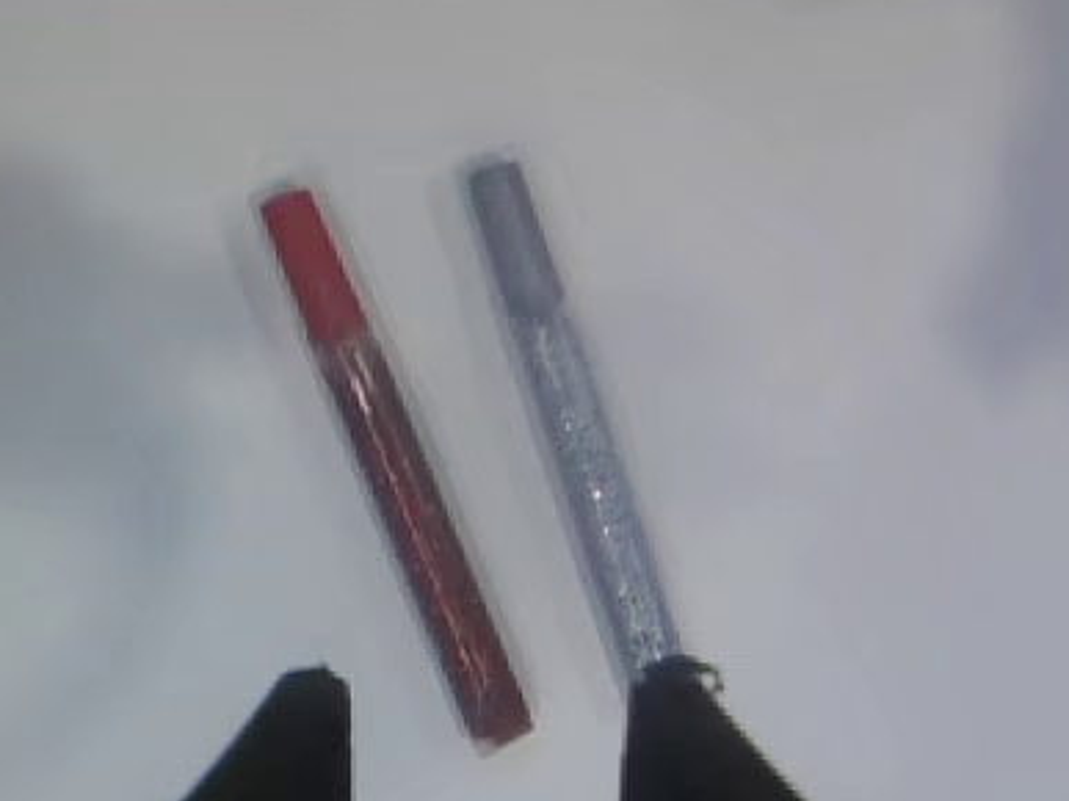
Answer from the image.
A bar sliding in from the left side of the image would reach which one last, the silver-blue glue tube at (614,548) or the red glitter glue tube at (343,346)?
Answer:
the silver-blue glue tube
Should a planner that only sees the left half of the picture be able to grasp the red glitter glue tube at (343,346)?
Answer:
yes
